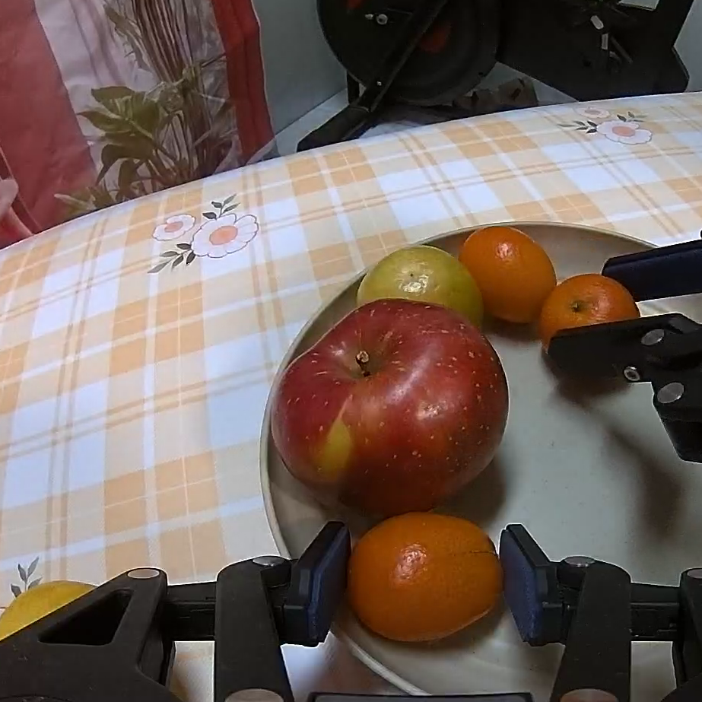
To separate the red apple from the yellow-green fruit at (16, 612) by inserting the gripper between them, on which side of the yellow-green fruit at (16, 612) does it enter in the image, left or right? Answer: right
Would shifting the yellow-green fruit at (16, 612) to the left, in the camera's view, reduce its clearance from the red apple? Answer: no
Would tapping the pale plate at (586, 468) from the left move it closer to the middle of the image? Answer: no
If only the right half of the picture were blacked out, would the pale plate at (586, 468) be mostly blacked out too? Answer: yes
